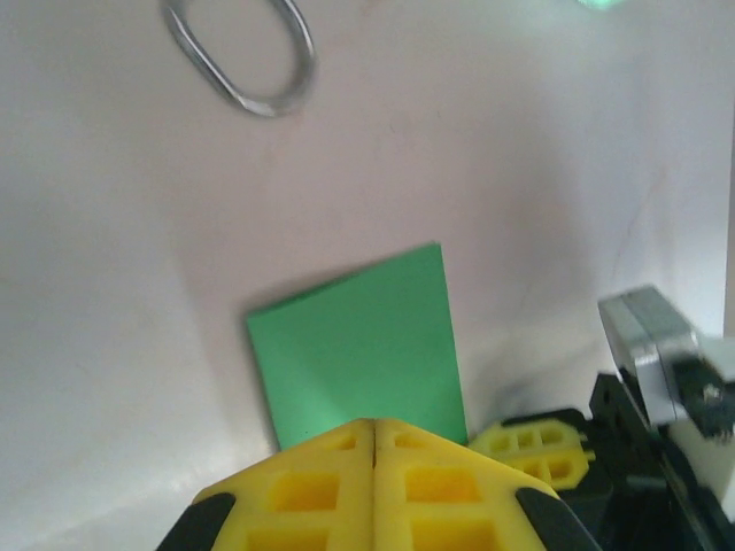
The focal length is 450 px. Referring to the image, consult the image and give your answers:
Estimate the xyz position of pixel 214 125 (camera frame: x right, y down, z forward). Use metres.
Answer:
(-0.047, -0.046, 0.138)

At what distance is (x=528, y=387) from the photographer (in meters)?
0.264

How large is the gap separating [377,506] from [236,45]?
5.37 inches

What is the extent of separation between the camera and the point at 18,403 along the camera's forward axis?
112 millimetres

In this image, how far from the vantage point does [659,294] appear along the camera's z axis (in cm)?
18.6

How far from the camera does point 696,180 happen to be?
0.428 m

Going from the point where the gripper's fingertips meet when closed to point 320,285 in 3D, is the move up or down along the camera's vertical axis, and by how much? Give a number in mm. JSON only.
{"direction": "up", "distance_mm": 31}

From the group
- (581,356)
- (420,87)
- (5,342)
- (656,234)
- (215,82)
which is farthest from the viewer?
(656,234)

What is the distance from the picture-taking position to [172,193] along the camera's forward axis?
0.433ft

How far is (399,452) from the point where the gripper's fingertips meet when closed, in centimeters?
1.9

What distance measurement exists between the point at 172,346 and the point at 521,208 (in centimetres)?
18.9

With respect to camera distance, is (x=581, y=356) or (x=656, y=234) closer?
(x=581, y=356)

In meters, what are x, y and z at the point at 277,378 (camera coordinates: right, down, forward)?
(-0.032, 0.036, 0.158)

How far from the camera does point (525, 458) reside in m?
0.202

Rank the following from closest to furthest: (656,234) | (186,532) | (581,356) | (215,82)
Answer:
(186,532) → (215,82) → (581,356) → (656,234)

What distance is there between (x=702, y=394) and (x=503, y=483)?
132mm

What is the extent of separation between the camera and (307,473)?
71 mm

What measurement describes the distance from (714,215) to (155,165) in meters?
0.551

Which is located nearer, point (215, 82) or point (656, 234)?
point (215, 82)

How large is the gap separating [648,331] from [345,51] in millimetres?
154

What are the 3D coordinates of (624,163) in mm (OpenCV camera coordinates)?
(185, -80, 324)

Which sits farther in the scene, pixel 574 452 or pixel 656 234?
pixel 656 234

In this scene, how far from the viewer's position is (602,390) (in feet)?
0.752

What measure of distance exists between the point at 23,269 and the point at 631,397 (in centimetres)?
23.7

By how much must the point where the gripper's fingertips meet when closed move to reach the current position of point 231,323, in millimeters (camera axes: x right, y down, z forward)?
(-46, -19, 53)

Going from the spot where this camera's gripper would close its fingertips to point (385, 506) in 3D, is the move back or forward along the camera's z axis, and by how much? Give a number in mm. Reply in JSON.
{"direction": "back", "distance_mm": 32}

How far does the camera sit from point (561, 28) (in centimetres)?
25.7
